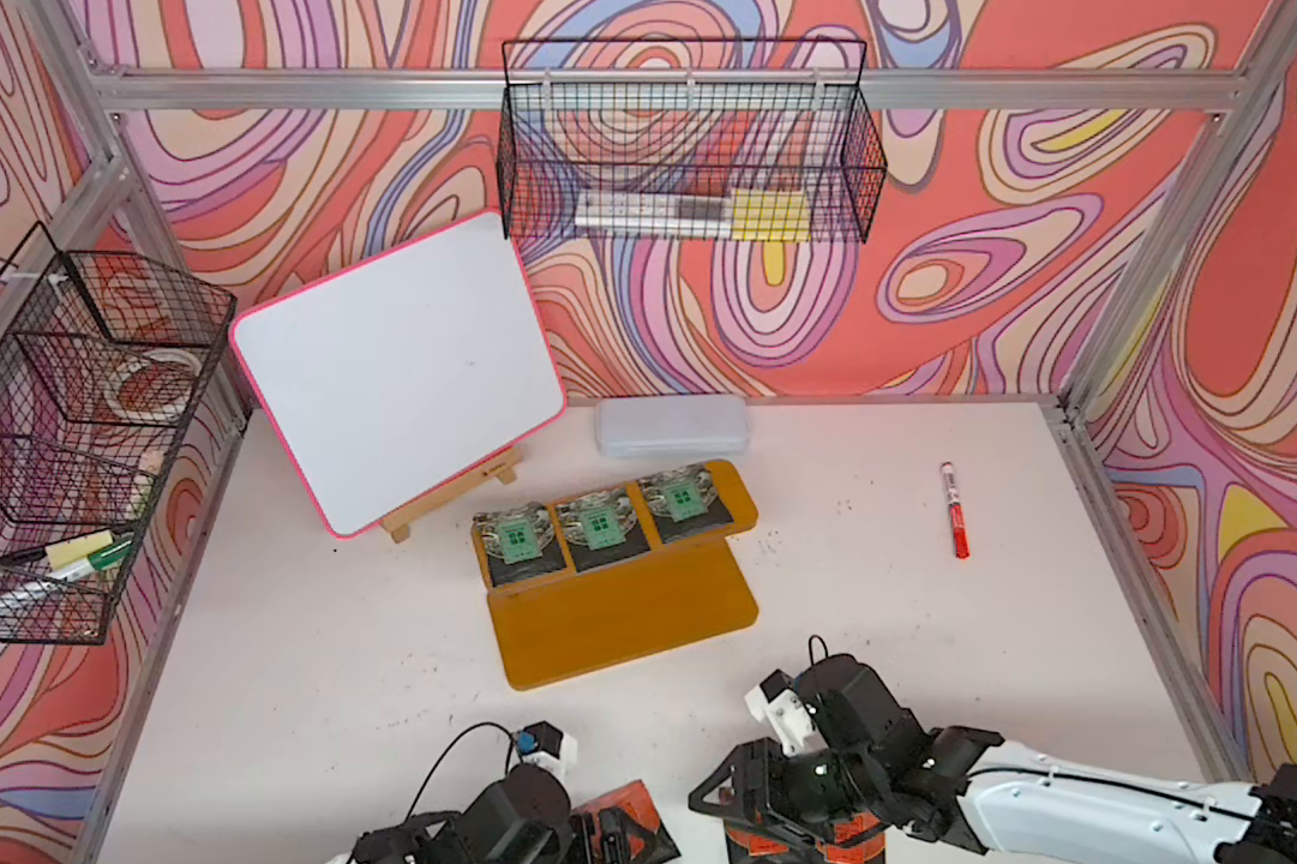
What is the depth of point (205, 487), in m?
1.181
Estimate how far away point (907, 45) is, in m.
0.903
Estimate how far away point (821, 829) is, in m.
0.769
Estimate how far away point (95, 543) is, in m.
0.741
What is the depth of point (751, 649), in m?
0.986
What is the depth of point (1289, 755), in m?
0.881
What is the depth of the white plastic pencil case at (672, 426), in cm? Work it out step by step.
True span ~ 21.1 cm
Endpoints: (594, 426), (750, 426)
Apparent span = 750 - 594 = 156 px
Focal length ~ 880 px
Distance = focal length * true span / apparent span = 880 * 21.1 / 156 = 119.0 cm
